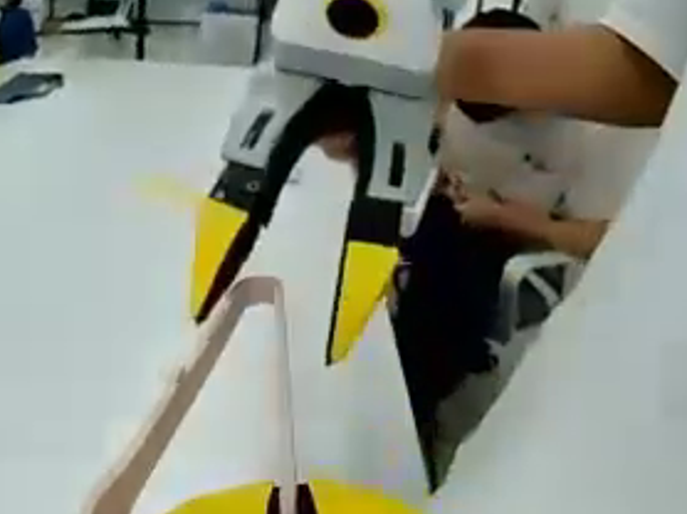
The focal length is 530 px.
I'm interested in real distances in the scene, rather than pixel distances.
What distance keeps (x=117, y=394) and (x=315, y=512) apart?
1.095 ft

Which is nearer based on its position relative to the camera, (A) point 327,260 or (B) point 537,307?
(A) point 327,260

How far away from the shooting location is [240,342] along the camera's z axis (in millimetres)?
465

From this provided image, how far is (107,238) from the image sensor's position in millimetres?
582

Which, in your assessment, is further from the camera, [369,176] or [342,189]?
[342,189]

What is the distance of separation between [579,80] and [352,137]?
186 mm

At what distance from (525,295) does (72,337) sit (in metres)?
1.17

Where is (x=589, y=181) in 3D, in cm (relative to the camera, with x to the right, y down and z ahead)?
(58.3, -16.9, 113.0)

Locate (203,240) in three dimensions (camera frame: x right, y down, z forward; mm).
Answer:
(-55, -6, 202)

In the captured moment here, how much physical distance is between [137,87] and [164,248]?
3.029 feet

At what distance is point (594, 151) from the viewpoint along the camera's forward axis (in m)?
1.10

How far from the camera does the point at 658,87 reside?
33.4 cm

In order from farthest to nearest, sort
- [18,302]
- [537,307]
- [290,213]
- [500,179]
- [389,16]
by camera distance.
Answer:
[537,307]
[500,179]
[290,213]
[18,302]
[389,16]

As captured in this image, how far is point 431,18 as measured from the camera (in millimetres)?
210

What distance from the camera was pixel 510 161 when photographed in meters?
1.19

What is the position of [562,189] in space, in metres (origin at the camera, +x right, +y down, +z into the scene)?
(0.522, -0.155, 1.161)

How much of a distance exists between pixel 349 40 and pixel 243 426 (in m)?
0.28

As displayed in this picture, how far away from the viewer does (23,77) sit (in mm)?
1258

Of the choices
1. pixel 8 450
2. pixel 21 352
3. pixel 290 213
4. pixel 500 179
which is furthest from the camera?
pixel 500 179

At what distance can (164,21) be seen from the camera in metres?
5.08

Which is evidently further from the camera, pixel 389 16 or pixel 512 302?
pixel 512 302

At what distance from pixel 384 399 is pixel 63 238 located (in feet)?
1.37

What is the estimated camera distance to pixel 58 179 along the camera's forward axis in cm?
70.6
